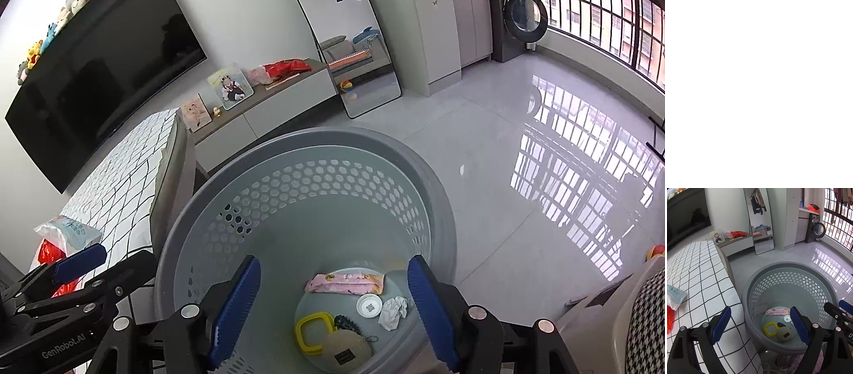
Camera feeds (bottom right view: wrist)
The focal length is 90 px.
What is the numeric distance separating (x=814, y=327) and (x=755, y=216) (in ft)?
5.060

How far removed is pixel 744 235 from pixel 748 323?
140.7cm

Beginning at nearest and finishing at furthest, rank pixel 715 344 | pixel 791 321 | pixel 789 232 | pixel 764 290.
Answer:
1. pixel 715 344
2. pixel 764 290
3. pixel 791 321
4. pixel 789 232

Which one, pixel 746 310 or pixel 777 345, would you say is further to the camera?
pixel 746 310

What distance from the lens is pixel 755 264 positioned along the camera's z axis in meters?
1.386

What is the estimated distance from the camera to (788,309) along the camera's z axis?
420 millimetres

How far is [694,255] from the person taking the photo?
31.5cm

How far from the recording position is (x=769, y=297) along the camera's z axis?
0.353 m

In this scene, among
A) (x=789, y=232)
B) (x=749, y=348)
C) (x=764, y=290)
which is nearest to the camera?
(x=749, y=348)

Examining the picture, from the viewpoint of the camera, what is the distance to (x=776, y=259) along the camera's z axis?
1.455m

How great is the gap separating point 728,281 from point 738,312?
0.251 feet

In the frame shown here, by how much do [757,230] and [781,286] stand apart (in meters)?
1.325

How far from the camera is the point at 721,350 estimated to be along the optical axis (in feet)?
0.329

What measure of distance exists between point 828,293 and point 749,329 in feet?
0.795

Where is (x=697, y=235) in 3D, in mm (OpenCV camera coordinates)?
(-945, -702, 960)

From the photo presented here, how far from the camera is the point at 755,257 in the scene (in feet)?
4.964

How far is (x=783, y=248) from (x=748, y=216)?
2.911ft

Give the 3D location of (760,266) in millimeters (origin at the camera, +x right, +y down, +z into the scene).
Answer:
(0, -218, 1341)

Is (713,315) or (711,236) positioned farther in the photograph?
(711,236)

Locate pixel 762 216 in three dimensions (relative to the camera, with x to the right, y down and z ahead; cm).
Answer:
(4.8, -109.3, 120.9)

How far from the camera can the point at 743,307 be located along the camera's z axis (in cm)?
17.6

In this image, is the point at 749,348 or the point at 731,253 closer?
the point at 749,348

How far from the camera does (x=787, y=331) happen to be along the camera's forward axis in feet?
1.037
